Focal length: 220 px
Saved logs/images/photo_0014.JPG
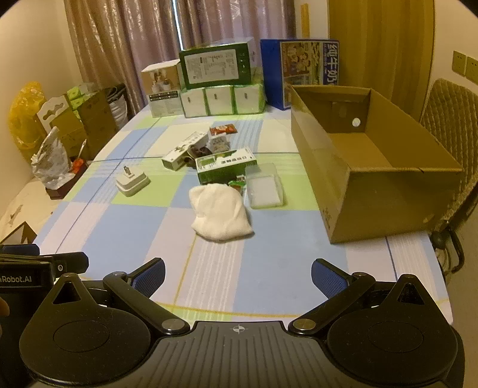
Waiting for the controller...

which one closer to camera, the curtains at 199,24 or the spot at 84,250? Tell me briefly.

It looks like the spot at 84,250 is nearer.

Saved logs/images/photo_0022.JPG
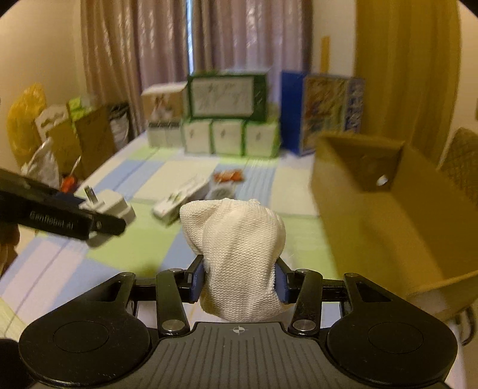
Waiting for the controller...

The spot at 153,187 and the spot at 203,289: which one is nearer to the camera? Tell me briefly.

Looks like the spot at 203,289.

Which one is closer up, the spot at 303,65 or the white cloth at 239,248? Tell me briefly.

Pretty sure it's the white cloth at 239,248.

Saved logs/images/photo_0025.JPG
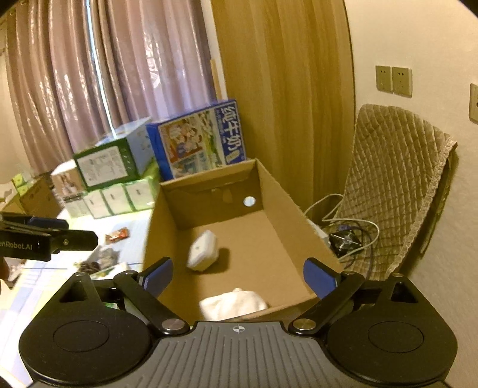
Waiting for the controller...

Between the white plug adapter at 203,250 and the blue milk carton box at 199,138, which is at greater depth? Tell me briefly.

The blue milk carton box is the more distant one.

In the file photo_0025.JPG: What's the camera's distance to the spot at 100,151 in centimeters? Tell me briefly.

Approximately 52.0 centimetres.

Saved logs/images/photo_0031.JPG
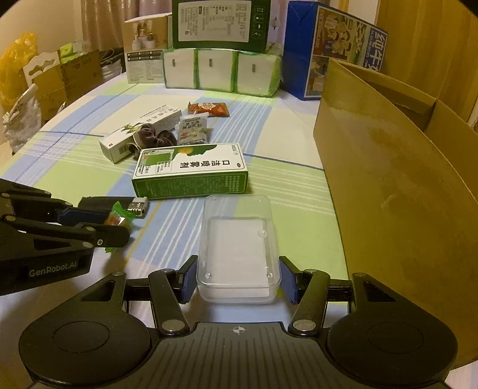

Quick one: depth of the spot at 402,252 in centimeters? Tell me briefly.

I'd estimate 10.1 centimetres.

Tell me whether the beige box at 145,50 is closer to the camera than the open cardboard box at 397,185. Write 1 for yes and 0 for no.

0

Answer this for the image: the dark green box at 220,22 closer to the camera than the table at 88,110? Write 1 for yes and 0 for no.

1

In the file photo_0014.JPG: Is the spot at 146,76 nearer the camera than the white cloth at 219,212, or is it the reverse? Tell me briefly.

Looks like the white cloth at 219,212.

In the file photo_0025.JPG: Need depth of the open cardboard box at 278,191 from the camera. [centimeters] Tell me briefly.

The depth is 36.3 centimetres.

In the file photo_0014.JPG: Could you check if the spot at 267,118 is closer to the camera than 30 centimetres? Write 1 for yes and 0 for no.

0

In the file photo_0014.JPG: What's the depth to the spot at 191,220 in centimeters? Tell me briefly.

The camera is 36.5 centimetres from the spot at 191,220.

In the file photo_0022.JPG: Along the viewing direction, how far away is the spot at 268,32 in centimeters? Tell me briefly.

112.8 centimetres or so.

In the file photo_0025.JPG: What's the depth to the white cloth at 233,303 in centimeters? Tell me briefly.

Estimated at 28.5 centimetres.

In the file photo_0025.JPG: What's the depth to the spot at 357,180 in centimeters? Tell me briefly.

Its depth is about 74.8 centimetres.

